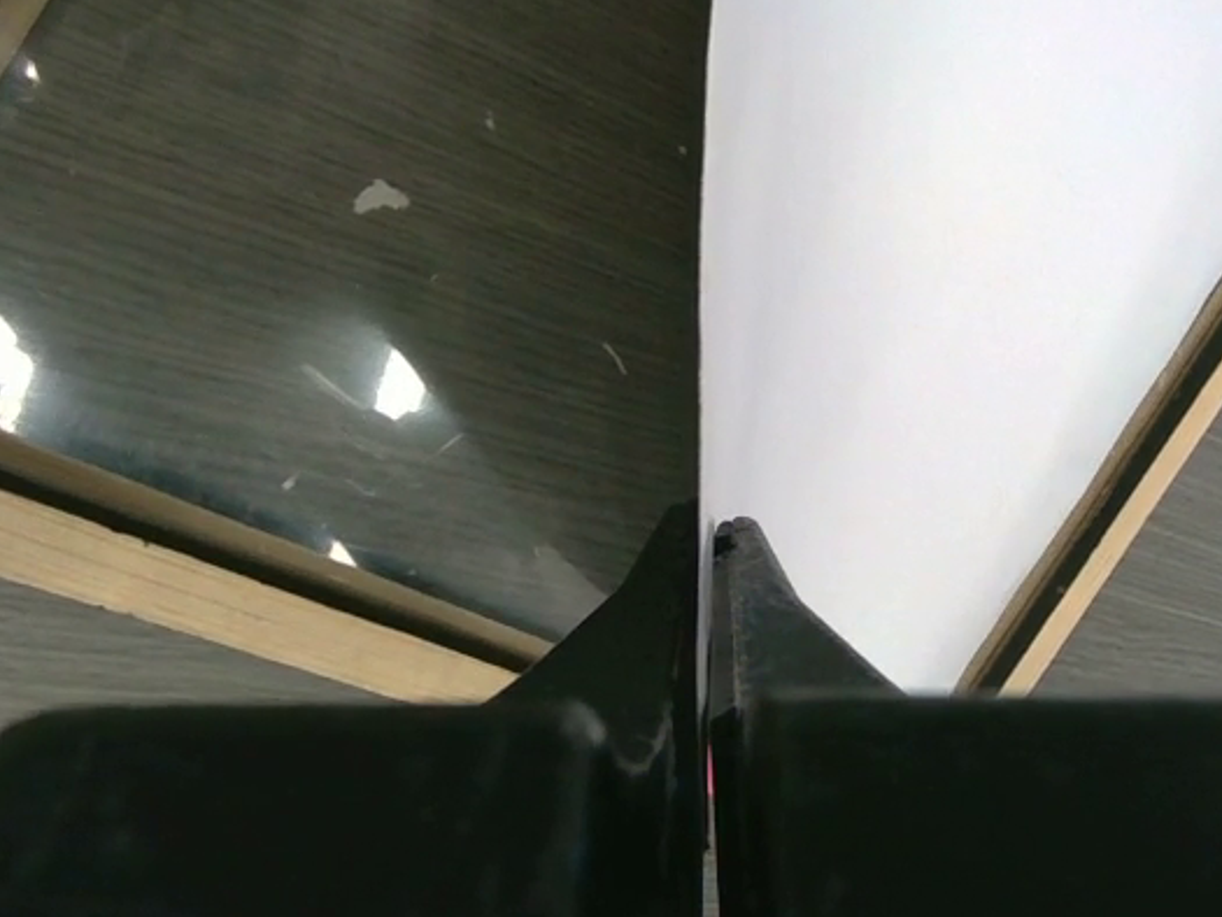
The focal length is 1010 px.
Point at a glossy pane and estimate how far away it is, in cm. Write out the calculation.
Location: (289, 266)
Endpoints: (39, 20), (693, 271)
Size in pixels = sqrt((693 - 39)^2 + (271 - 20)^2) = 701 px
Actual size ≈ 13.3 cm
Depth = focal length * actual size / size in pixels = 1010 * 13.3 / 701 = 19.2 cm
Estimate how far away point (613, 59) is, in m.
0.214
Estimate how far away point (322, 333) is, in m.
0.205
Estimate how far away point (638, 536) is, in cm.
26.0
